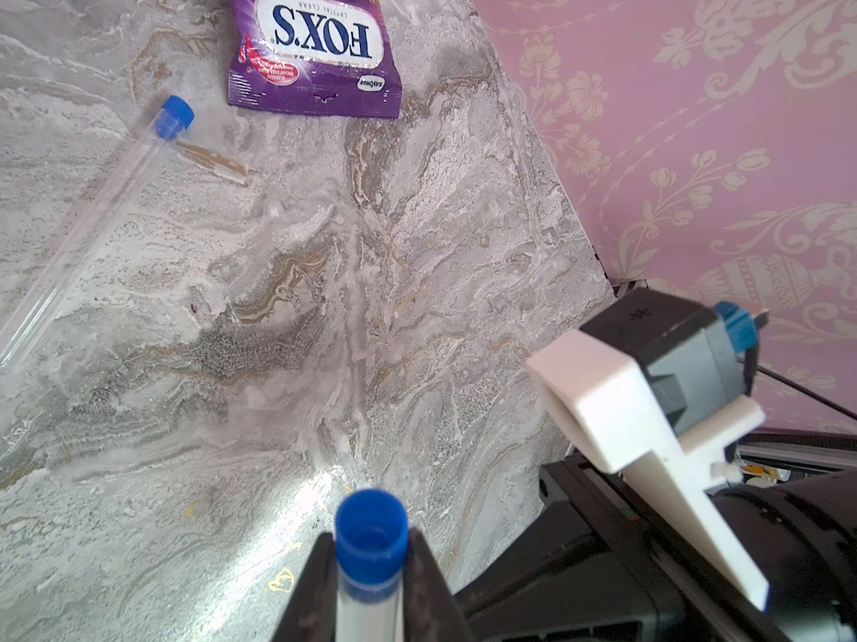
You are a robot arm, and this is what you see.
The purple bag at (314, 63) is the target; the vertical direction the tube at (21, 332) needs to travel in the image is up.
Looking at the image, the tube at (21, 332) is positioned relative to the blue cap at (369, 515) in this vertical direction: up.
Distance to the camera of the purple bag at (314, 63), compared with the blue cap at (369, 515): farther.
